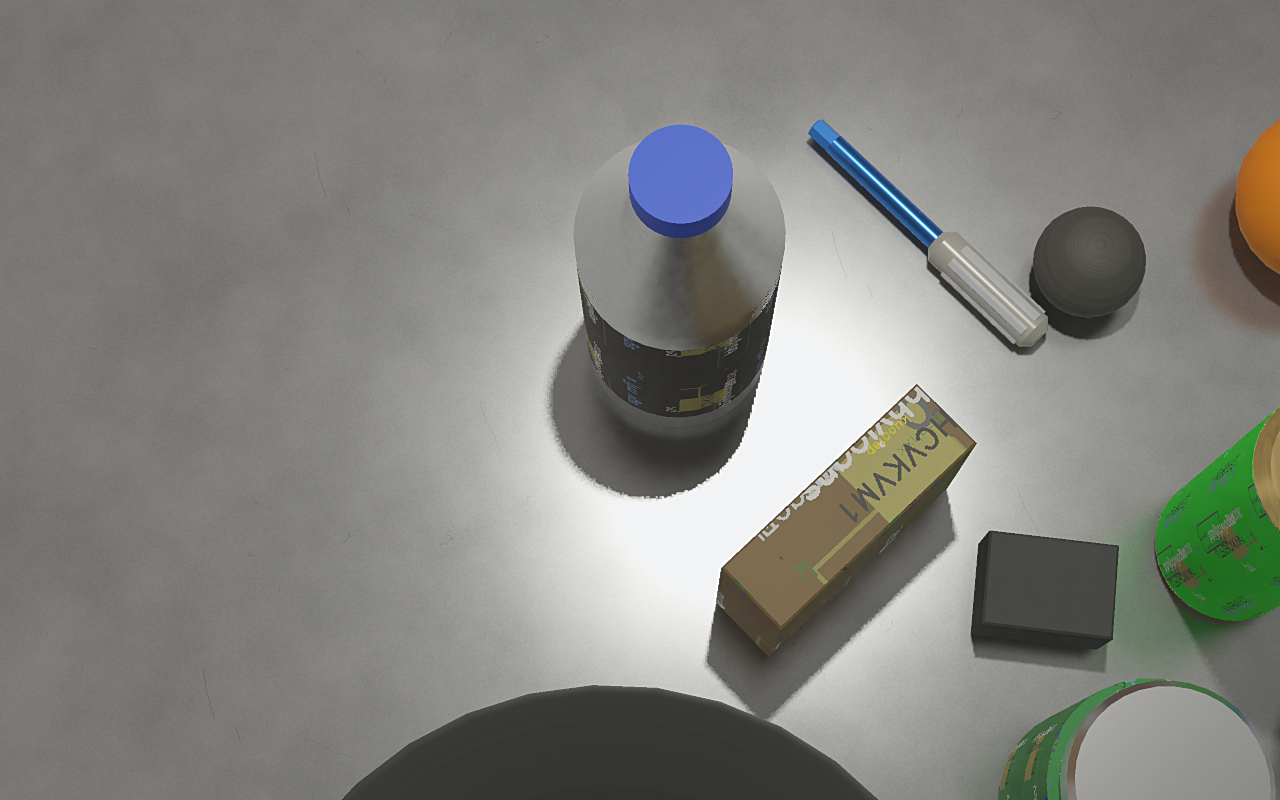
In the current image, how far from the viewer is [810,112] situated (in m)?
0.776

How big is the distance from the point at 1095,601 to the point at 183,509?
32.4cm

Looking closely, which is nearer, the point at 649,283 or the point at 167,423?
the point at 649,283

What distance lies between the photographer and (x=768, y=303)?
0.651 m

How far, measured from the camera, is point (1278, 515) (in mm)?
603

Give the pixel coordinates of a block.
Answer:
[1045,590]

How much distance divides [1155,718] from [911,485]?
11.0 cm

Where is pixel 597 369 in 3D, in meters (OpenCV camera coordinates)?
(-0.015, -0.011, 0.733)

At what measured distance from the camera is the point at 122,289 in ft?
2.502

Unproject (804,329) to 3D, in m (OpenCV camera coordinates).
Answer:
(0.060, -0.026, 0.755)

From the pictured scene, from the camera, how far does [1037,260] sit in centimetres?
73.5

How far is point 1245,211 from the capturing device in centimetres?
72.9

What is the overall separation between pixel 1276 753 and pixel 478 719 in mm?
278

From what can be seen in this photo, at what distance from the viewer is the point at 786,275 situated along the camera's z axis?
761mm

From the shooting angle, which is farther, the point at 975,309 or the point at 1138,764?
the point at 975,309

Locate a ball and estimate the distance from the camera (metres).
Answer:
(1089, 261), 0.720 metres

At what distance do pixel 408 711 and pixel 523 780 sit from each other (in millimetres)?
50

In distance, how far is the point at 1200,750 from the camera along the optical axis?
600 millimetres

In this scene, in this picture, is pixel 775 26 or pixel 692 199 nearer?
pixel 692 199
